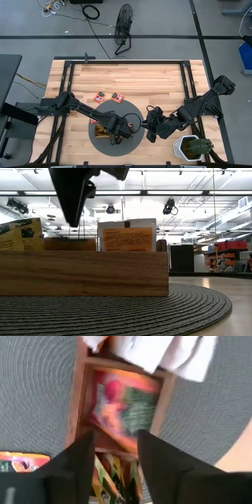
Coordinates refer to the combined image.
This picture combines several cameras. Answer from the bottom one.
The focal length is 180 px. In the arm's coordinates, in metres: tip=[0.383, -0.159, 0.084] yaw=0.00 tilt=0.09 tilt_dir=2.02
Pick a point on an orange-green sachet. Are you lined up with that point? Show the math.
Orange-green sachet: pixel (124, 409)
Spot straight below the gripper: (114, 414)
Offset right in the image ≈ 0.008 m
Offset up in the image ≈ 0.005 m
Image right, in the arm's axes = (cos(yaw), sin(yaw)) = (cos(0.00), sin(0.00)) = (1.000, 0.000)
Image up, in the arm's axes = (-sin(yaw), cos(yaw)) = (0.000, 1.000)
Move = offset right × image right + offset up × image up = 0.008 × (1.000, 0.000) + 0.005 × (0.000, 1.000) = (0.008, 0.005) m
Target = tip + move = (0.383, -0.159) + (0.008, 0.005) = (0.391, -0.154) m
Distance to move = √(0.008² + 0.005²) = 0.009 m
Lined up (within 0.02 m)? 0.009 < 0.02, so yes
